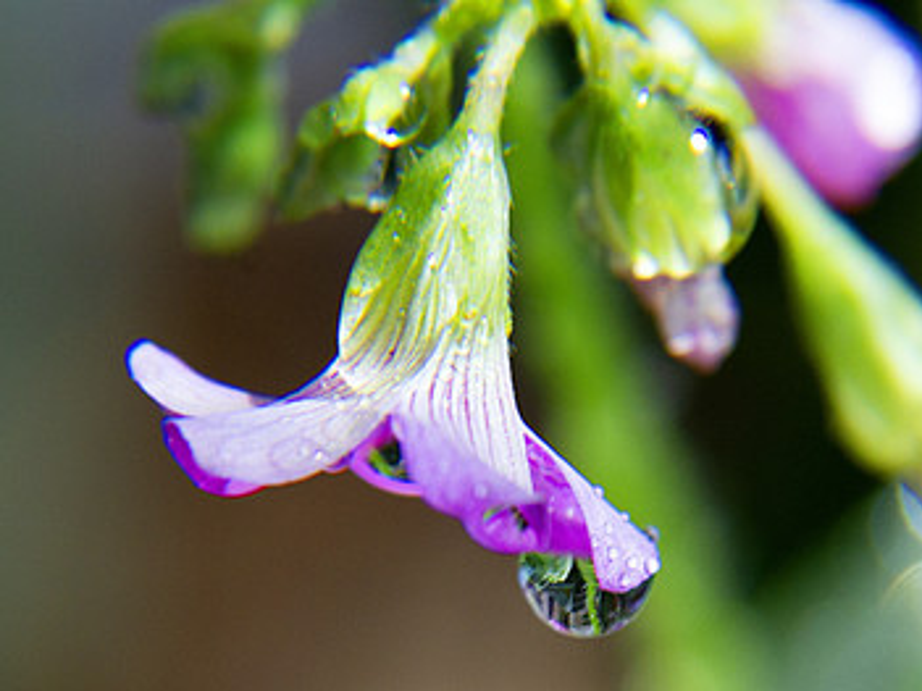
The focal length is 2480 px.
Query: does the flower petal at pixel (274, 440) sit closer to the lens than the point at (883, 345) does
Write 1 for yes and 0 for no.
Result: 1
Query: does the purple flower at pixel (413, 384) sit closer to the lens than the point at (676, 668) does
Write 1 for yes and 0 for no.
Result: 1
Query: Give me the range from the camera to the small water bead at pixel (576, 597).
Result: 6.9 cm
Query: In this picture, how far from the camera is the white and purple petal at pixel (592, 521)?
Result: 6.4 cm
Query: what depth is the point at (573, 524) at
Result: 6.4 cm
